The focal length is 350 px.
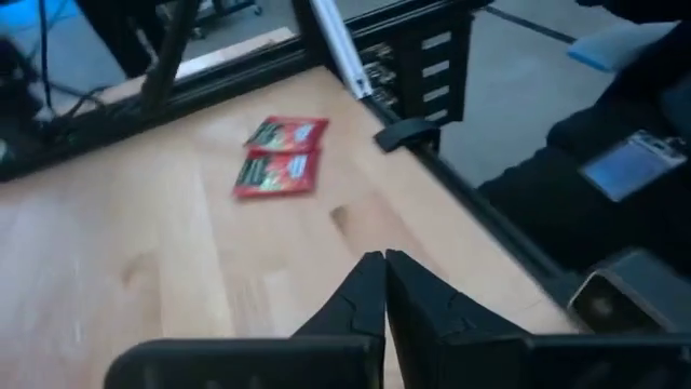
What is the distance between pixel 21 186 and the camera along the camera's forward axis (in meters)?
0.391

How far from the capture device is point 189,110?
0.435 metres

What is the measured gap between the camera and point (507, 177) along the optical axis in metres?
0.593

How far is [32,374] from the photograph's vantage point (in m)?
0.233

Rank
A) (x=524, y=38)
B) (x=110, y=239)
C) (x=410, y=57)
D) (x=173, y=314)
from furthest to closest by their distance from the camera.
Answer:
1. (x=524, y=38)
2. (x=410, y=57)
3. (x=110, y=239)
4. (x=173, y=314)

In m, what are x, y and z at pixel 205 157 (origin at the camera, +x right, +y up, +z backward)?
(-0.152, 0.044, -0.370)

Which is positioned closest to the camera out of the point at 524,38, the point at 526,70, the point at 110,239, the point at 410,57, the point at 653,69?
the point at 110,239

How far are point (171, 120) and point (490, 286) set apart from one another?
1.332ft

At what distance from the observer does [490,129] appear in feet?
5.002

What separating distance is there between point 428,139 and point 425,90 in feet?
0.824

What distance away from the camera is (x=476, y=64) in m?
1.915

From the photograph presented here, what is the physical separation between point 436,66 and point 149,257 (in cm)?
45.9

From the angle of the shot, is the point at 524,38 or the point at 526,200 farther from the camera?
the point at 524,38

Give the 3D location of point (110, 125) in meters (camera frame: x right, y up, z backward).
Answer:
(-0.284, 0.087, -0.414)

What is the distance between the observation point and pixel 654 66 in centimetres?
57.3

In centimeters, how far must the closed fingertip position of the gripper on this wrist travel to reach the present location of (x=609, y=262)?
13.1

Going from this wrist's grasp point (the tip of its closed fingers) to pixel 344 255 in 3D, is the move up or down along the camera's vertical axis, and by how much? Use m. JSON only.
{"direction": "down", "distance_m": 0.022}

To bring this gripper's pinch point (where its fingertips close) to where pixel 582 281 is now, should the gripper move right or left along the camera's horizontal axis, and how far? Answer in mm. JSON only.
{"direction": "right", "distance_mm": 112}

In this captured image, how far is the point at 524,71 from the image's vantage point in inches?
70.46

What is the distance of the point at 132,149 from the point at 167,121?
2.15 inches

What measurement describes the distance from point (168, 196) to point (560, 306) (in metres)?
0.333

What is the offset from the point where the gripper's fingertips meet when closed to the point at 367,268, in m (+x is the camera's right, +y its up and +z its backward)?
(-0.005, 0.001, 0.020)

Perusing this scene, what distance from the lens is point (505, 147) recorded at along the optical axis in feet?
4.686

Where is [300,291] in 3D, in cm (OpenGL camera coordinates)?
(-3.3, -6.4, -24.2)

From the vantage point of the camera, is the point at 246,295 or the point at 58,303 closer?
the point at 246,295

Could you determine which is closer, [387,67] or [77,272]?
[77,272]

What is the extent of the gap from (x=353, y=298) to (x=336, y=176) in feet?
0.807
